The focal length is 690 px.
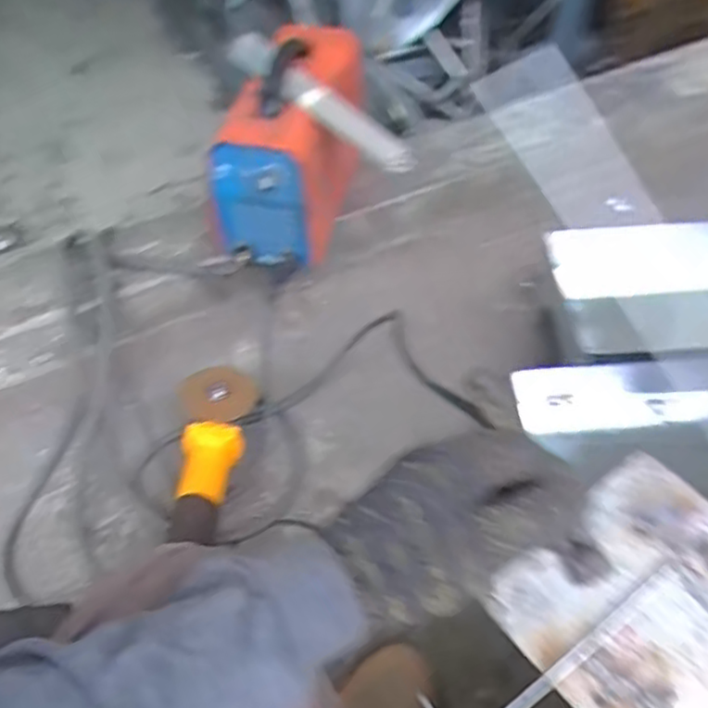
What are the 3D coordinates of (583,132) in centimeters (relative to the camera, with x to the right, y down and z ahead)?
(41.6, -40.1, 124.5)

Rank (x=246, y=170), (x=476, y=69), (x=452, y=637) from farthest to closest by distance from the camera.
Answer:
(x=476, y=69), (x=246, y=170), (x=452, y=637)

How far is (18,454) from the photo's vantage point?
95.2 cm

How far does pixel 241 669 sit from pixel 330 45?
0.898 metres

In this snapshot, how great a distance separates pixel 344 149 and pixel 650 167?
607 mm

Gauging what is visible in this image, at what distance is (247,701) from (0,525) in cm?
74.6

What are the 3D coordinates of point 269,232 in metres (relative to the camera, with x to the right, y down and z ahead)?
(-0.121, -0.173, 0.976)

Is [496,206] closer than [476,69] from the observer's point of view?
Yes

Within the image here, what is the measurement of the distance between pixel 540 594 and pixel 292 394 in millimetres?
603

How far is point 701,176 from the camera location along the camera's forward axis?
127.6 cm

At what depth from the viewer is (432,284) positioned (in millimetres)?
1096

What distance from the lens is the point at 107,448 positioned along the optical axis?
96.8 centimetres

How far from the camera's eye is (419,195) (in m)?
1.163

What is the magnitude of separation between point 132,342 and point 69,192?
2.724 ft

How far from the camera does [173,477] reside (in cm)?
91.7

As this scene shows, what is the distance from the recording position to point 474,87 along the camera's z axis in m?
1.625

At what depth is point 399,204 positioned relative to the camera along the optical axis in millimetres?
1155

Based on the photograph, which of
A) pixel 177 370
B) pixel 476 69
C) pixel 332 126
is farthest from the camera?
pixel 476 69

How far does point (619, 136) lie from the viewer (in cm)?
125.5

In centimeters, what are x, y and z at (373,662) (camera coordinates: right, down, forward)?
(2.2, 33.5, 74.5)

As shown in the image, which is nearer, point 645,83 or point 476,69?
point 645,83

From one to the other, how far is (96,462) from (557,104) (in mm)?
978

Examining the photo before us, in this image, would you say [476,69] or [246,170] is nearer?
[246,170]
